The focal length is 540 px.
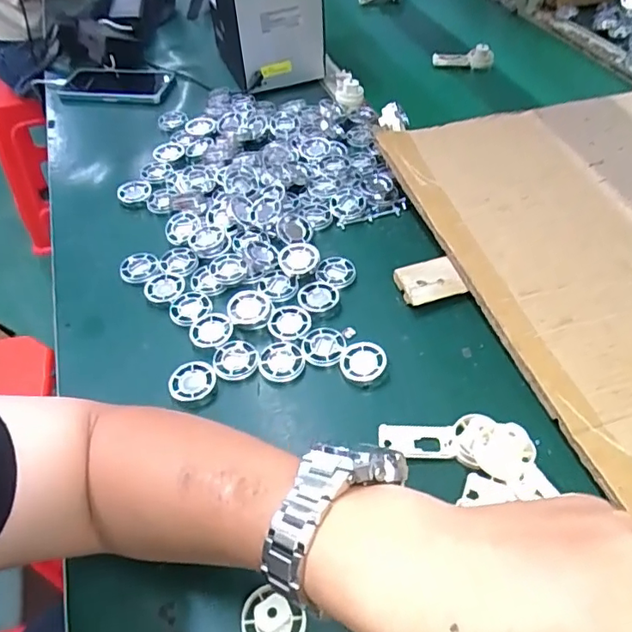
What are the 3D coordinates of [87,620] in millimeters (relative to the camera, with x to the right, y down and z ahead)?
(-149, 198, 354)

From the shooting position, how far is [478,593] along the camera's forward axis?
0.599 ft

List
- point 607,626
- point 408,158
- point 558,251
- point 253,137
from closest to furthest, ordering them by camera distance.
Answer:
point 607,626
point 558,251
point 408,158
point 253,137

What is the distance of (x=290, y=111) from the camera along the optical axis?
28.77 inches

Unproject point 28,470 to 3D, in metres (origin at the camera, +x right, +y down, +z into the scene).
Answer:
(-0.150, 0.081, 0.284)

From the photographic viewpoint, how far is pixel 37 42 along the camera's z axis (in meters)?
1.201

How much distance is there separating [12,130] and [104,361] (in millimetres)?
1192

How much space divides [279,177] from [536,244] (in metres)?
0.291

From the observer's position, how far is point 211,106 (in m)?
0.748

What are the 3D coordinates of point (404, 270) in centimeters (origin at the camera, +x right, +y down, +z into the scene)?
(8.7, -4.5, 53.0)

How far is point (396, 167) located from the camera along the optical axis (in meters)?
0.621

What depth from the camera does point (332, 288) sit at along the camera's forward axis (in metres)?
0.526

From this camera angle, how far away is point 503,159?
630 mm

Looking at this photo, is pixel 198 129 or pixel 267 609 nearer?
pixel 267 609

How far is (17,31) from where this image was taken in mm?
1190

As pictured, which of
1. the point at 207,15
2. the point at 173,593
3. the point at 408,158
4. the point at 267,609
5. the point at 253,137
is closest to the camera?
the point at 267,609

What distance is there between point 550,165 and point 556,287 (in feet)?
0.636

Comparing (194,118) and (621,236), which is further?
(194,118)

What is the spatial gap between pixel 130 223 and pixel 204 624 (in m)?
0.440

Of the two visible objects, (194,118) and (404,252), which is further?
(194,118)

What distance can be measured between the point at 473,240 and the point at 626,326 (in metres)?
0.154

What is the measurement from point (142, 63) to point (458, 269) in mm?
628

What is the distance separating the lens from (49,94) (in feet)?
2.627
